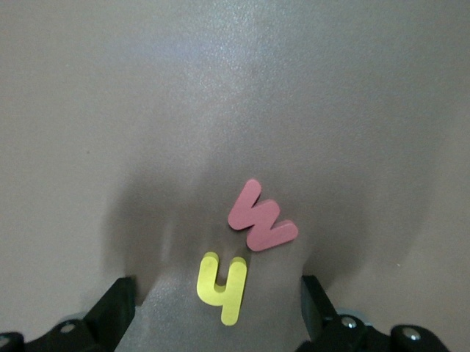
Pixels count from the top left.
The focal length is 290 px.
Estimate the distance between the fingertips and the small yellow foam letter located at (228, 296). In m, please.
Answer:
about 0.024 m
